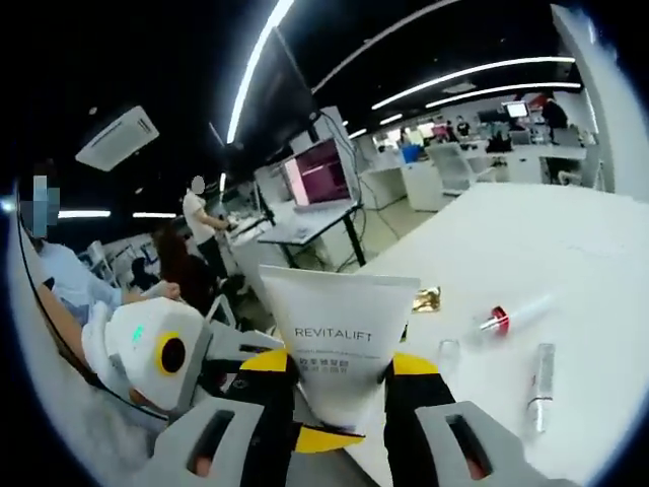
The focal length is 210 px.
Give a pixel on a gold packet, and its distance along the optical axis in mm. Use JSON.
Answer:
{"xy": [427, 299], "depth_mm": 371}

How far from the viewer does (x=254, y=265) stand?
5.403ft

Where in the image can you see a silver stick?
(541, 375)

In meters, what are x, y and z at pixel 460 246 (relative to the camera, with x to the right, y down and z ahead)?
(0.315, -0.023, 0.487)

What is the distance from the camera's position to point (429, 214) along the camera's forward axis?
269.9 centimetres

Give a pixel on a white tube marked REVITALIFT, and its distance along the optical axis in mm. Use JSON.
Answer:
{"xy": [340, 335], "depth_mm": 79}

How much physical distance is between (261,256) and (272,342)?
63.34 inches

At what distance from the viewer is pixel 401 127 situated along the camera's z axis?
475.8cm

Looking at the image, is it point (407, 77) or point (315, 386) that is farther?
point (407, 77)

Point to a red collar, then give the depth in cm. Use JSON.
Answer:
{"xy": [502, 320], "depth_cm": 22.2}

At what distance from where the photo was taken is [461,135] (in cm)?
423.1

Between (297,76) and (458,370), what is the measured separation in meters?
0.682

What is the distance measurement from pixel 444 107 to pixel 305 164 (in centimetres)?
571.1

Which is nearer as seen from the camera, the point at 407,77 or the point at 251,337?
the point at 251,337

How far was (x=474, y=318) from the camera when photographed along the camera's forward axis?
0.286 meters

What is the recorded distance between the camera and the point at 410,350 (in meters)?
0.288

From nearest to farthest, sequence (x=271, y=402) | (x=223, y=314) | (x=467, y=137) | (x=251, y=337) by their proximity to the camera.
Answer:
1. (x=271, y=402)
2. (x=251, y=337)
3. (x=223, y=314)
4. (x=467, y=137)

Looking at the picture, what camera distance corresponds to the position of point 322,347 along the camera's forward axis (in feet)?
0.266

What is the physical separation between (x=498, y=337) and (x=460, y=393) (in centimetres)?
10.4

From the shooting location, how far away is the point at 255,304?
205.3 cm

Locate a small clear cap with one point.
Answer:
[448, 350]

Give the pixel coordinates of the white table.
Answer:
[569,253]

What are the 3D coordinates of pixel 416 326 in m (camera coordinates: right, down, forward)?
(0.131, 0.119, 0.328)
